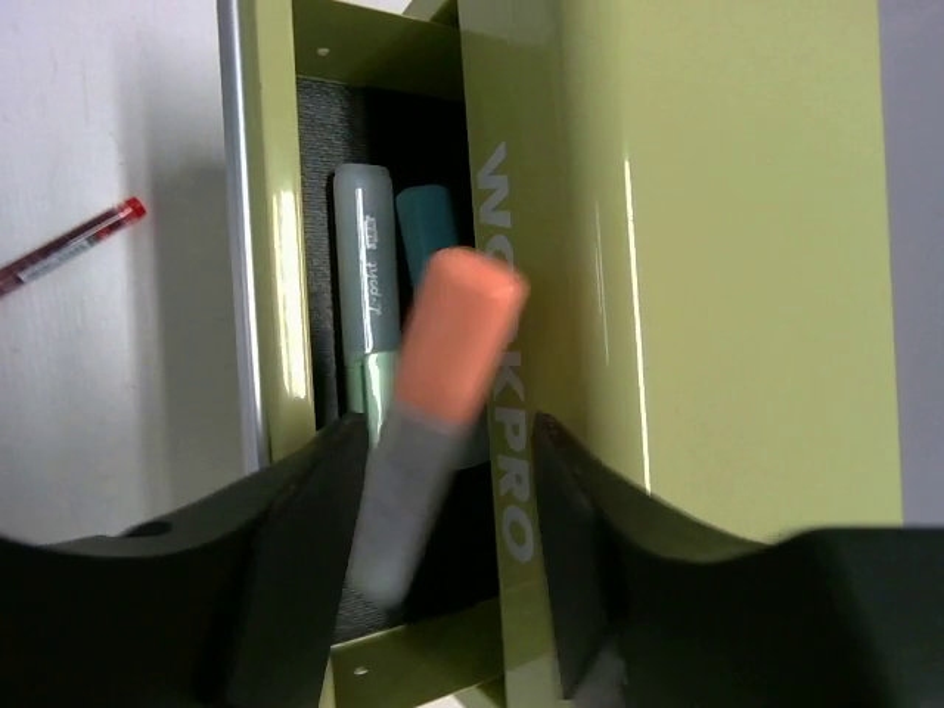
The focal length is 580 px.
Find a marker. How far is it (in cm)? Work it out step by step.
Location: (365, 221)
Endpoints: (341, 304), (397, 301)
Apparent span = sqrt((397 - 341)**2 + (304 - 301)**2) = 56 px
True span ~ 2.2 cm
Depth = focal length * true span / apparent span = 580 * 2.2 / 56 = 22.8 cm
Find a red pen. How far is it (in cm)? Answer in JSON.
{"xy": [123, 214], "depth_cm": 26.1}
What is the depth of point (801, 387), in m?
0.180
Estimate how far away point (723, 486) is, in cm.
16.2
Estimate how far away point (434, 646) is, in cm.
23.1
